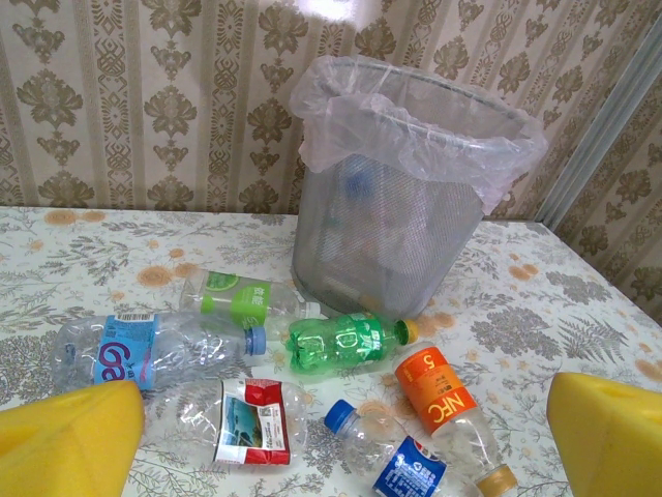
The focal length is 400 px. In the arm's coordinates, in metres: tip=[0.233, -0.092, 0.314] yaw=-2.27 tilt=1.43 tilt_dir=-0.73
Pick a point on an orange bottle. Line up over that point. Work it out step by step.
Orange bottle: at (445, 398)
Spot straight below the gripper: below the picture
Gap right in the picture ≈ 0.167 m
Gap up in the picture ≈ 0.193 m
Picture right, in the arm's axes = (cos(yaw), sin(yaw)) = (cos(-2.27), sin(-2.27)) = (-0.644, -0.765)
Picture up, in the arm's axes = (-sin(yaw), cos(yaw)) = (0.765, -0.644)
Move = gap right × picture right + gap up × picture up = 0.167 × (-0.644, -0.765) + 0.193 × (0.765, -0.644) = (0.040, -0.252) m
Target = tip + move = (0.233, -0.092) + (0.040, -0.252) = (0.273, -0.344) m
Distance to move = √(0.040² + (-0.252)²) = 0.255 m
Lined up already (within 0.02 m)? 0.255 ≥ 0.02, so no
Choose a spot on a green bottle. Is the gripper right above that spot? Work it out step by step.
Green bottle: at (347, 343)
Spot straight below the gripper: below the picture
Gap right in the picture ≈ 0.067 m
Gap up in the picture ≈ 0.251 m
Picture right, in the arm's axes = (cos(yaw), sin(yaw)) = (cos(-2.27), sin(-2.27)) = (-0.644, -0.765)
Picture up, in the arm's axes = (-sin(yaw), cos(yaw)) = (0.765, -0.644)
Move = gap right × picture right + gap up × picture up = 0.067 × (-0.644, -0.765) + 0.251 × (0.765, -0.644) = (0.149, -0.213) m
Target = tip + move = (0.233, -0.092) + (0.149, -0.213) = (0.382, -0.305) m
Distance to move = √(0.149² + (-0.213)²) = 0.260 m
Lined up (within 0.02 m)? 0.260 ≥ 0.02, so no
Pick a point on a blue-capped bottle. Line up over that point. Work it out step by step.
Blue-capped bottle: at (398, 456)
Spot straight below the gripper: below the picture
Gap right in the picture ≈ 0.108 m
Gap up in the picture ≈ 0.126 m
Picture right, in the arm's axes = (cos(yaw), sin(yaw)) = (cos(-2.27), sin(-2.27)) = (-0.644, -0.765)
Picture up, in the arm's axes = (-sin(yaw), cos(yaw)) = (0.765, -0.644)
Move = gap right × picture right + gap up × picture up = 0.108 × (-0.644, -0.765) + 0.126 × (0.765, -0.644) = (0.027, -0.164) m
Target = tip + move = (0.233, -0.092) + (0.027, -0.164) = (0.260, -0.256) m
Distance to move = √(0.027² + (-0.164)²) = 0.166 m
Lined up already (within 0.02 m)? 0.166 ≥ 0.02, so no
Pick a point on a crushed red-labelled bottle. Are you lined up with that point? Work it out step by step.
Crushed red-labelled bottle: at (253, 419)
Spot straight below the gripper: below the picture
Gap right in the picture ≈ -0.018 m
Gap up in the picture ≈ 0.156 m
Picture right, in the arm's axes = (cos(yaw), sin(yaw)) = (cos(-2.27), sin(-2.27)) = (-0.644, -0.765)
Picture up, in the arm's axes = (-sin(yaw), cos(yaw)) = (0.765, -0.644)
Move = gap right × picture right + gap up × picture up = -0.018 × (-0.644, -0.765) + 0.156 × (0.765, -0.644) = (0.131, -0.087) m
Target = tip + move = (0.233, -0.092) + (0.131, -0.087) = (0.364, -0.179) m
Distance to move = √(0.131² + (-0.087)²) = 0.157 m
Lined up (within 0.02 m)? 0.157 ≥ 0.02, so no
